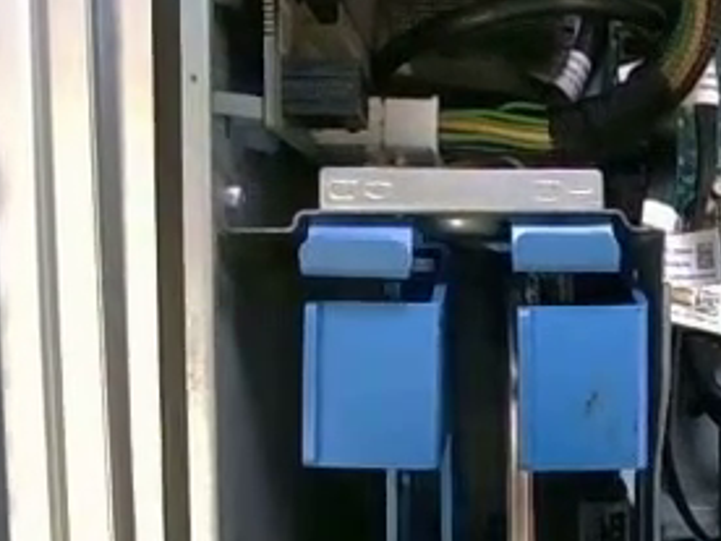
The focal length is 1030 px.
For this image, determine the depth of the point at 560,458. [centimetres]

16.0 cm, roughly.

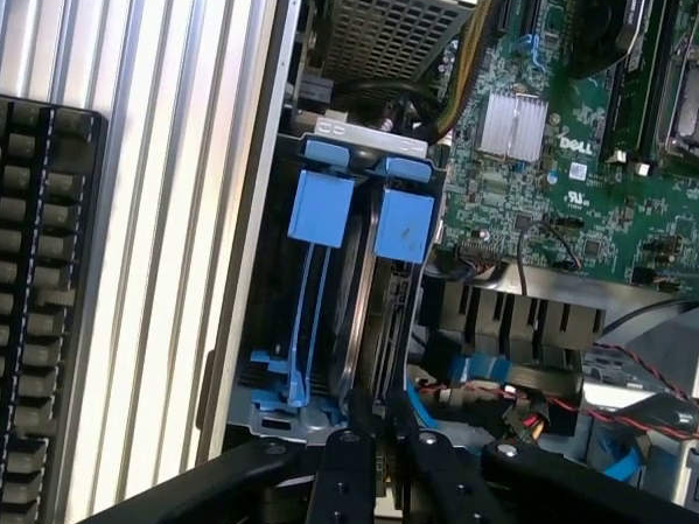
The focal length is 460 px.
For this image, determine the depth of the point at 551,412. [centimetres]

25.3 cm, roughly.

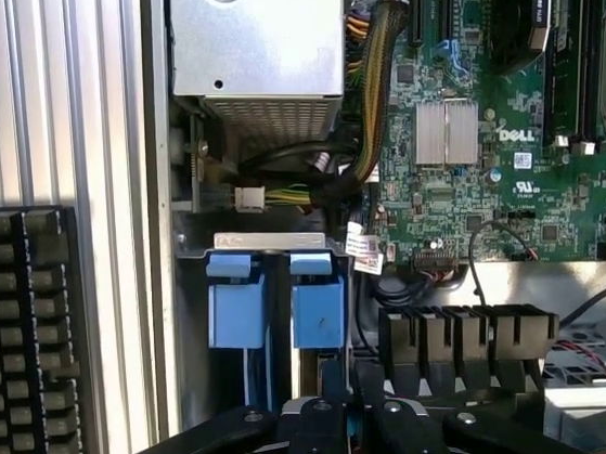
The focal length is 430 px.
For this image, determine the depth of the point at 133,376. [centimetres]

34.0 cm, roughly.

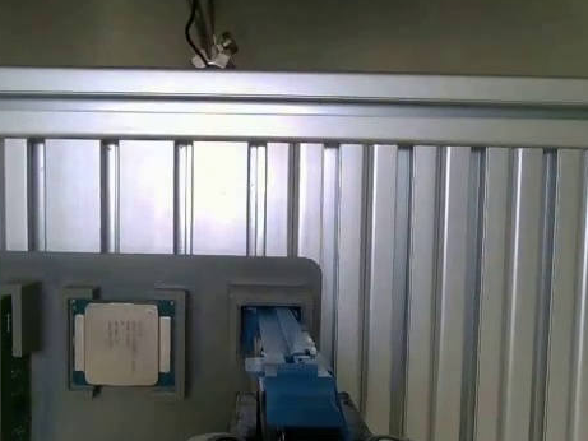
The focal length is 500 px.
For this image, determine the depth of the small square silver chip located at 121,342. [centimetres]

24.1 cm, roughly.

